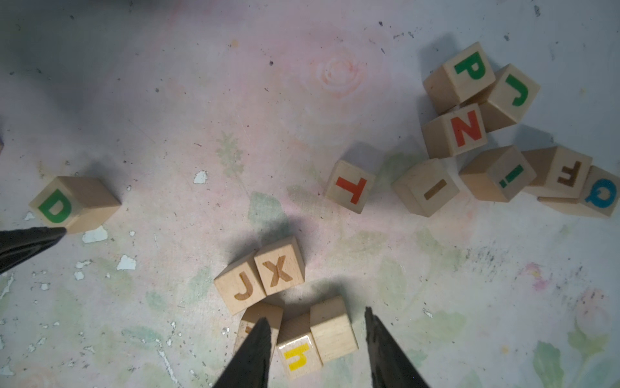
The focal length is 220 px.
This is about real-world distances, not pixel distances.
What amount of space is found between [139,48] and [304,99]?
140 mm

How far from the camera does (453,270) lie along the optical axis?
196 millimetres

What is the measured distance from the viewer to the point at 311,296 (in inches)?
7.60

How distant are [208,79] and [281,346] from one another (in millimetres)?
207

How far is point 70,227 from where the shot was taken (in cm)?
15.6

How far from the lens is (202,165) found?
0.184 metres

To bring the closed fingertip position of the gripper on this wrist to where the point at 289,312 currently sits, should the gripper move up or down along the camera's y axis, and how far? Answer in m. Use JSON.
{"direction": "down", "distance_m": 0.044}

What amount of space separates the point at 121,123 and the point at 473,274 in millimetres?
329

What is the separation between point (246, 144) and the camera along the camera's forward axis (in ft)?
0.603

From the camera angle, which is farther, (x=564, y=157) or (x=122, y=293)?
(x=122, y=293)

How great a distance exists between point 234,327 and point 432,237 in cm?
19.0

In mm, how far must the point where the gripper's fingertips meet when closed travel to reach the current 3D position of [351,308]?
113

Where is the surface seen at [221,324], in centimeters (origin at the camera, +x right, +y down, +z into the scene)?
(-7.9, 10.4, 19.3)

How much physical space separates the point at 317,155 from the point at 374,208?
0.065 metres

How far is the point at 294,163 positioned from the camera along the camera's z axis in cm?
18.6

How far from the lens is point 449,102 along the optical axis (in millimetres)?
168

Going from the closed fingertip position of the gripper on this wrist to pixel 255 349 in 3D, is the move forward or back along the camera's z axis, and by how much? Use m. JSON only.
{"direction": "back", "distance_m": 0.020}

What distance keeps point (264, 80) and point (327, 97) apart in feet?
0.178

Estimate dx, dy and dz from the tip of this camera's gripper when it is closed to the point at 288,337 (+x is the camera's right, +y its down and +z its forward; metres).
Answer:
(-0.023, 0.050, 0.076)

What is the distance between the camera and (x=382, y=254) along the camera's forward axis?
0.633ft

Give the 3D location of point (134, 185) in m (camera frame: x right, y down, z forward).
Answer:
(-0.149, -0.010, 0.183)

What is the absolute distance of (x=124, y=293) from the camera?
0.188 meters

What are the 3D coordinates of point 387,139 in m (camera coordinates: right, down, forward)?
(0.066, -0.047, 0.187)

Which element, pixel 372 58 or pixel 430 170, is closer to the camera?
pixel 430 170

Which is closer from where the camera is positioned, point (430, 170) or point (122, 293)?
point (430, 170)
